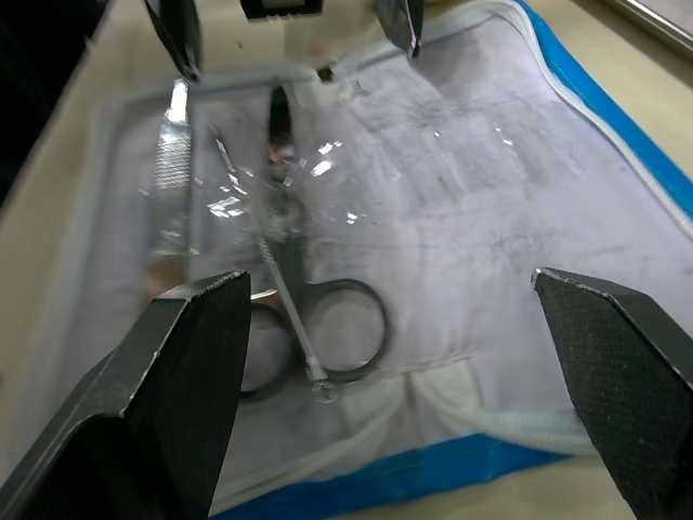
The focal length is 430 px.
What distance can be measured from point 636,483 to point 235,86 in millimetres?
189

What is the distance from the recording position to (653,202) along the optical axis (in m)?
0.119

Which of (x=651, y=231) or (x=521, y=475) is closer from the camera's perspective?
(x=521, y=475)

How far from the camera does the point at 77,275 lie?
0.132m

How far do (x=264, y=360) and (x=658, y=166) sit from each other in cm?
12.7

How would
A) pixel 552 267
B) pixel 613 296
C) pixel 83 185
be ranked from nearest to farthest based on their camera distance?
pixel 613 296 < pixel 552 267 < pixel 83 185

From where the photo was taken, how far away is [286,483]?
8.5 cm

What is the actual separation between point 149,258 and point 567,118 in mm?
144

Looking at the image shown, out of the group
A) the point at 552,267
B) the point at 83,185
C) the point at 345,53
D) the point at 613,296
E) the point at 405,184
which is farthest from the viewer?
the point at 345,53

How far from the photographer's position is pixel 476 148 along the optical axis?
14.2 cm

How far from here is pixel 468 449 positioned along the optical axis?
8.6cm

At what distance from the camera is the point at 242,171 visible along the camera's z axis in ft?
0.481

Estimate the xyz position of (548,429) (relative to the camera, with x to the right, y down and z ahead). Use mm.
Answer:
(40, 36, 86)

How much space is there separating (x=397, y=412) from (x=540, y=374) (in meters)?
0.032

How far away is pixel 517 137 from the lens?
0.143 meters

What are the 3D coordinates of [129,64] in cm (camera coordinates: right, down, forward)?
(-11.4, -9.7, 21.8)

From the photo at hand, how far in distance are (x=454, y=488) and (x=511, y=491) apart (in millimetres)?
11

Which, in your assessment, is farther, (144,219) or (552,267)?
(144,219)

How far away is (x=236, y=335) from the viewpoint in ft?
0.291

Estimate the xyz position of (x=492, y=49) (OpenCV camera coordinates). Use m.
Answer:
(0.059, -0.085, 0.176)

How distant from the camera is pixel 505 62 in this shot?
169 millimetres

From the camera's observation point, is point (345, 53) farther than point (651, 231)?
Yes

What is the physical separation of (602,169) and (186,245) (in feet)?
0.420
